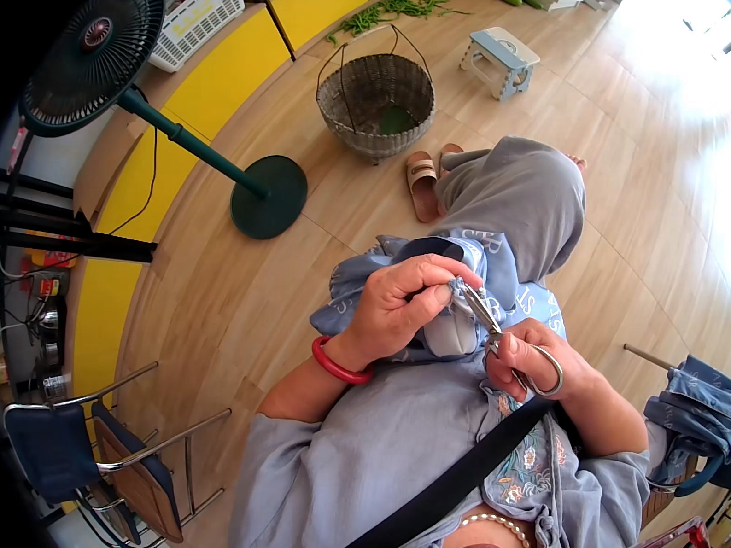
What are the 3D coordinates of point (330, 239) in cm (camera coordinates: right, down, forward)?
(-11.7, -11.3, 91.7)

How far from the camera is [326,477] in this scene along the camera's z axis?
0.590ft

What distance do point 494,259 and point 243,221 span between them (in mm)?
888

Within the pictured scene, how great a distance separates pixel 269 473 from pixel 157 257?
123.7 cm

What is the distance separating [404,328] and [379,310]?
0.082 ft

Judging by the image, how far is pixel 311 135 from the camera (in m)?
0.95

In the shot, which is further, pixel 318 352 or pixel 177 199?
pixel 177 199

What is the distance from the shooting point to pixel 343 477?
18.0 cm

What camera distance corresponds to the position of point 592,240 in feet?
2.51

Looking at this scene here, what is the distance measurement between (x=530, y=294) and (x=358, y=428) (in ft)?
0.83

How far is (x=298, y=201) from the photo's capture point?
0.91 meters

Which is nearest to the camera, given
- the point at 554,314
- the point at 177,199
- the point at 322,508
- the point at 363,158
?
the point at 322,508

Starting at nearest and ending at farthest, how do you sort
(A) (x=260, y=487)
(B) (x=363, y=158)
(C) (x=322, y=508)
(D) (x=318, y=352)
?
(C) (x=322, y=508), (A) (x=260, y=487), (D) (x=318, y=352), (B) (x=363, y=158)

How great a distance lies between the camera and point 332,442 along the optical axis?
0.21 m

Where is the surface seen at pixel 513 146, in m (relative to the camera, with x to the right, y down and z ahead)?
(0.200, -0.185, 0.326)

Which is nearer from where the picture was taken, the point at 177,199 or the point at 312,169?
the point at 312,169

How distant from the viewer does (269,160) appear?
3.067 feet

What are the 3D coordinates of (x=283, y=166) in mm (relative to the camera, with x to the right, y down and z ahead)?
(-300, -382, 927)

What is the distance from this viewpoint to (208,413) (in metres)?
0.94

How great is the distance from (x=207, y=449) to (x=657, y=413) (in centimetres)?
172.8

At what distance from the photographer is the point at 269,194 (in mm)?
912

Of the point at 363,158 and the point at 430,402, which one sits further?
the point at 363,158

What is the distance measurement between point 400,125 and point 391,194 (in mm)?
265
